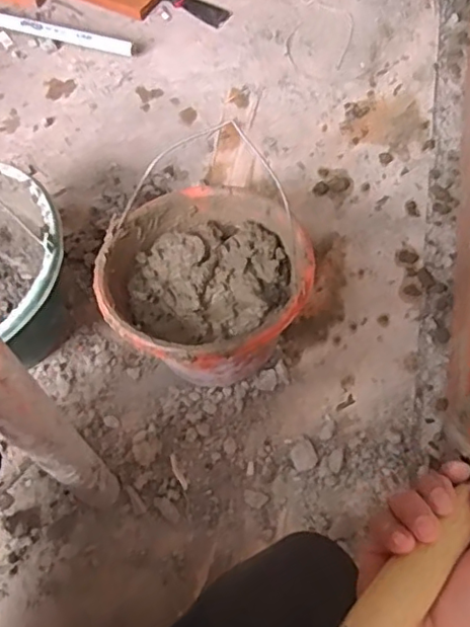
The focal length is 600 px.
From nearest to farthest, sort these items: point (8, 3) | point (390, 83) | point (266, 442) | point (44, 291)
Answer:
point (44, 291) < point (266, 442) < point (390, 83) < point (8, 3)

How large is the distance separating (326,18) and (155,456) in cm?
87.8

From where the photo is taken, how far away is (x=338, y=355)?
2.678 feet

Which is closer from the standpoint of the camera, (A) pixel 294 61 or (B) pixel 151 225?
(B) pixel 151 225

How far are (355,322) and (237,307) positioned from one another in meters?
0.215

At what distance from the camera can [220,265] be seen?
73.7cm

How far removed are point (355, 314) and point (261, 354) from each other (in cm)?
18.1

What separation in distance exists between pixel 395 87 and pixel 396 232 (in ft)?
1.012

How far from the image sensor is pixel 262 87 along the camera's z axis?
106.8 centimetres

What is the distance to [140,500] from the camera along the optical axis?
0.730m

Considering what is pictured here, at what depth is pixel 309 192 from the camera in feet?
3.121

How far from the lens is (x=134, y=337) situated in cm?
65.0

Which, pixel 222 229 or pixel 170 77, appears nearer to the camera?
pixel 222 229

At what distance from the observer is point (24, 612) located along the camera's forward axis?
2.239 ft

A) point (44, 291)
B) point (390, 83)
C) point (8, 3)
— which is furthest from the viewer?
point (8, 3)

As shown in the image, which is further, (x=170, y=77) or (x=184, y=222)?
(x=170, y=77)

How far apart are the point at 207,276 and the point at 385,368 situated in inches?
10.74

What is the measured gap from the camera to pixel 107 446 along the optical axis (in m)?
0.767

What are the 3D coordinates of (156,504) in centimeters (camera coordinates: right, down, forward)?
(-9.5, 23.4, 72.7)

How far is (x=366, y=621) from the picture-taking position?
0.987ft

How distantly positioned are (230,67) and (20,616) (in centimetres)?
91.2

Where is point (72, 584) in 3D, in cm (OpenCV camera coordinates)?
(-18.8, 31.7, 69.5)

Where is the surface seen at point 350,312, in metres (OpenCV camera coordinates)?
(0.165, 0.000, 0.844)
